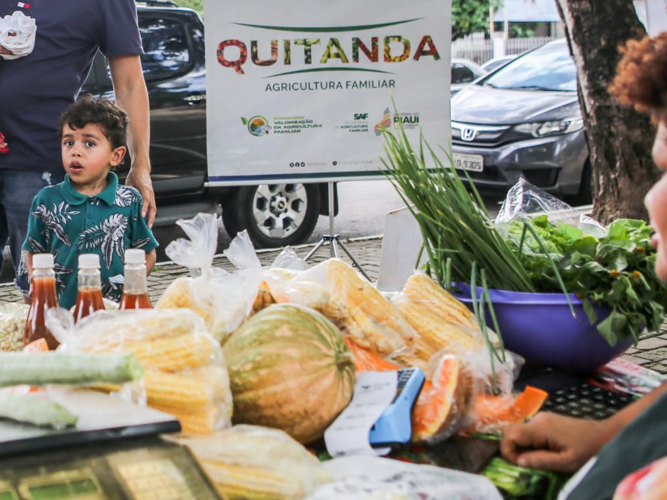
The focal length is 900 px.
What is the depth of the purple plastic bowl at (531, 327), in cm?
193.7
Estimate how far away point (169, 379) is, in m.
1.43
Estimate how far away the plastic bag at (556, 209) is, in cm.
251.8
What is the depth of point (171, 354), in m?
1.43
